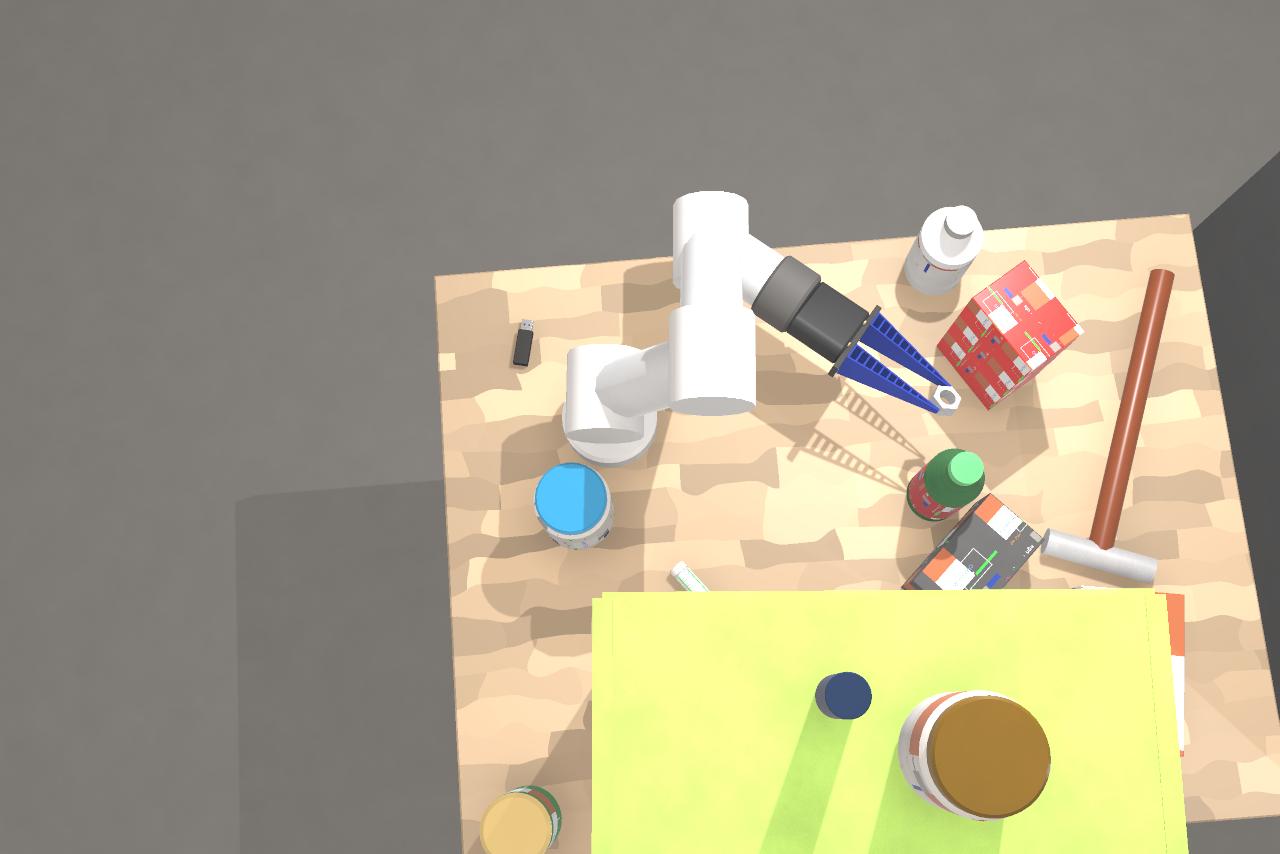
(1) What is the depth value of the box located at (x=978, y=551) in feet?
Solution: 4.2
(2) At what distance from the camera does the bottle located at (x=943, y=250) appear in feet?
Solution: 4.3
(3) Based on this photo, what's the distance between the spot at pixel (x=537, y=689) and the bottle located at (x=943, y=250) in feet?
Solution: 2.0
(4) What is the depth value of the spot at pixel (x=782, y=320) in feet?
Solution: 4.2
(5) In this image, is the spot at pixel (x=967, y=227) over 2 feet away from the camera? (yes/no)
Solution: Yes.
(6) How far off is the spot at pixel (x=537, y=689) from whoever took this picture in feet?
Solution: 4.4
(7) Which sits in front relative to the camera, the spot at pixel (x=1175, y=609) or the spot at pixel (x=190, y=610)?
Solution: spot at pixel (x=1175, y=609)
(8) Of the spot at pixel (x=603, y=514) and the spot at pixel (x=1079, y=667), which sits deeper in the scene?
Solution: spot at pixel (x=603, y=514)
